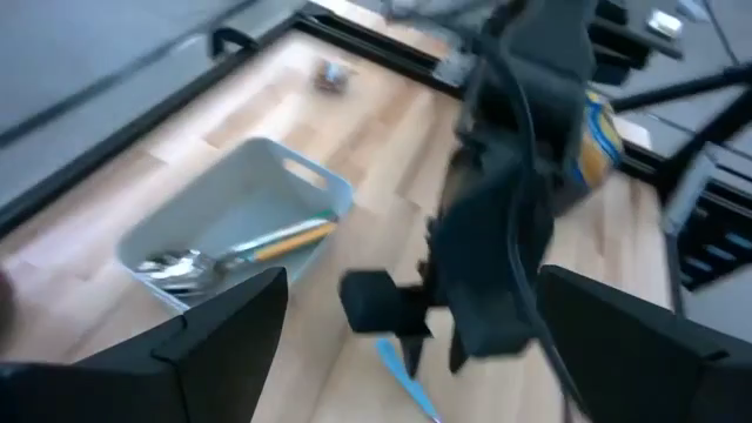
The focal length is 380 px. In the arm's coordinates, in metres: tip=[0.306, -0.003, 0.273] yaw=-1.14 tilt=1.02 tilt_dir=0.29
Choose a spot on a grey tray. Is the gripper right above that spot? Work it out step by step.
Grey tray: pixel (235, 223)
Going straight down, the gripper lands: below the picture
Offset right in the picture ≈ -0.117 m
Offset up in the picture ≈ 0.208 m
Picture right, in the arm's axes = (cos(yaw), sin(yaw)) = (cos(-1.14), sin(-1.14)) = (0.418, -0.909)
Picture up, in the arm's axes = (-sin(yaw), cos(yaw)) = (0.909, 0.418)
Move = offset right × picture right + offset up × picture up = -0.117 × (0.418, -0.909) + 0.208 × (0.909, 0.418) = (0.140, 0.193) m
New position = tip + move = (0.306, -0.003) + (0.140, 0.193) = (0.446, 0.190) m
Length of the move = √(0.140² + 0.193²) = 0.238 m
Lined up (within 0.02 m)? 0.238 ≥ 0.02, so no
